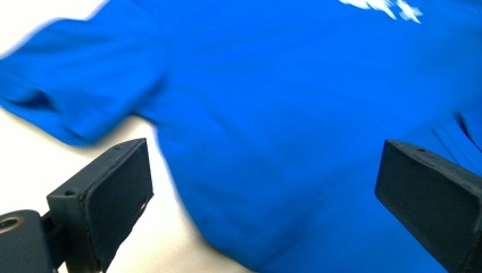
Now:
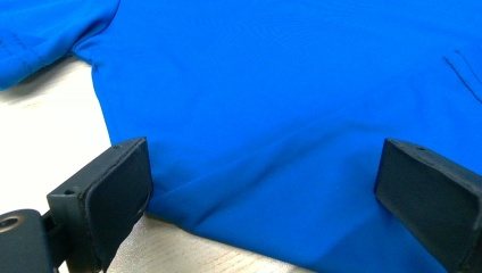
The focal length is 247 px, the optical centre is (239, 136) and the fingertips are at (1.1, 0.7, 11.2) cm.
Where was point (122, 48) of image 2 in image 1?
[181, 107]
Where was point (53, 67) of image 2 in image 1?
[123, 121]
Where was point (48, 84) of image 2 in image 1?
[118, 138]
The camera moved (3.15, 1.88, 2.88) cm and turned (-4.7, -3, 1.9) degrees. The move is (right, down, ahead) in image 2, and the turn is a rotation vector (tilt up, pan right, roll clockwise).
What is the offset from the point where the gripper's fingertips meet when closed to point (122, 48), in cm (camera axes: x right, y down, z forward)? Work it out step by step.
Same point in image 1: (181, 107)
Lens distortion: small
With the camera's turn undone = (181, 107) rotated by (4.7, 3, -1.9) degrees = (193, 88)
Shift in x = 193 - 122 = 71 px
Pixels from centre = 193 - 239 = -46 px
Depth = (focal length * move right - pixels from centre * move ahead) / shift = (247 * 3.15 - (-46) * 2.88) / 71 = (778.05 - (-132.48)) / 71 = 910.53 / 71 = 12.8 cm
Right of the camera = (x - centre x) * depth / focal length = (122 - 239) * 12.8 / 247 = -6.1 cm
Down from the camera = (y - centre y) * depth / focal length = (48 - 136) * 12.8 / 247 = -4.6 cm
From the fingertips = (right, down, depth) - fingertips = (-6.1, -4.6, 12.8) - (1.1, 0.7, 11.2) = (-7.2, -5.3, 1.6) cm
Between the fingers? no
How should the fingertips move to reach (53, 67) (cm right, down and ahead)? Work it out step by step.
Same point in image 1: (123, 121)
Lens distortion: small
With the camera's turn undone = (123, 121) rotated by (4.7, 3, -1.9) degrees = (137, 105)
Shift in x = 137 - 53 = 84 px
Pixels from centre = 137 - 239 = -102 px
Depth = (focal length * move right - pixels from centre * move ahead) / shift = (247 * 3.15 - (-102) * 2.88) / 84 = (778.05 - (-293.76)) / 84 = 1071.81 / 84 = 12.8 cm
Right of the camera = (x - centre x) * depth / focal length = (53 - 239) * 12.8 / 247 = -9.6 cm
Down from the camera = (y - centre y) * depth / focal length = (67 - 136) * 12.8 / 247 = -3.6 cm
From the fingertips = (right, down, depth) - fingertips = (-9.6, -3.6, 12.8) - (1.1, 0.7, 11.2) = (-10.7, -4.3, 1.6) cm
Between the fingers? no
